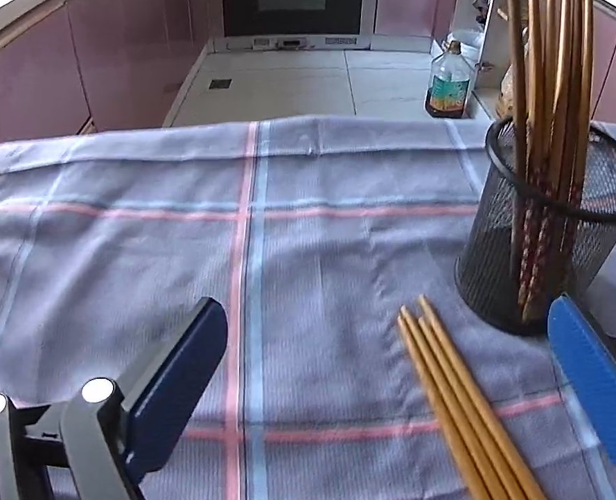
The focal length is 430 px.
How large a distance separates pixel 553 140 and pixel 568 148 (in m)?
0.01

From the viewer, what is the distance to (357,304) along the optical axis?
9.49 inches

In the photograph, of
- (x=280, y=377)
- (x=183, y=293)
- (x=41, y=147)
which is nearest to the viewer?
(x=280, y=377)

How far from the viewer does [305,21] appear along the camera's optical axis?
2077mm

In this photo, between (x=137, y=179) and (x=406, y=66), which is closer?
(x=137, y=179)

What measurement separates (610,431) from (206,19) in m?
2.40

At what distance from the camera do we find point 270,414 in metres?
0.20

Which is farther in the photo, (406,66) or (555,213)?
(406,66)

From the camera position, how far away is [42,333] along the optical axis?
0.721 ft

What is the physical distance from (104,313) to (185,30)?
1.84m

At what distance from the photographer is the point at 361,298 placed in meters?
0.24

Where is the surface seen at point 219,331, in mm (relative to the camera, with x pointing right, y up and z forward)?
(-25, -23, 117)

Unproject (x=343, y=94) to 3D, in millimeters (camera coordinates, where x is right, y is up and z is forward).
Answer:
(150, 706, 1852)

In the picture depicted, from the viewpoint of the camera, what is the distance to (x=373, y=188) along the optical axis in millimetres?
305

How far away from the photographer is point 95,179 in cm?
30.8

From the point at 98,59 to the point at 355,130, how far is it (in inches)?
37.01

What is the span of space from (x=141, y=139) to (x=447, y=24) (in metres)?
2.09

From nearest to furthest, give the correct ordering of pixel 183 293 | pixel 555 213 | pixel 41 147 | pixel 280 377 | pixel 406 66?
pixel 555 213 → pixel 280 377 → pixel 183 293 → pixel 41 147 → pixel 406 66

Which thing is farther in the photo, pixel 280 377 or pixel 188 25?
pixel 188 25

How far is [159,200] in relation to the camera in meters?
0.30

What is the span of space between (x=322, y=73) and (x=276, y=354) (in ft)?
6.61

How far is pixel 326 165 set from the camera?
32.0 centimetres

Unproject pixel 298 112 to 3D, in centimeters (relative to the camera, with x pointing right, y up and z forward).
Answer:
(-5.1, 57.7, 174.6)
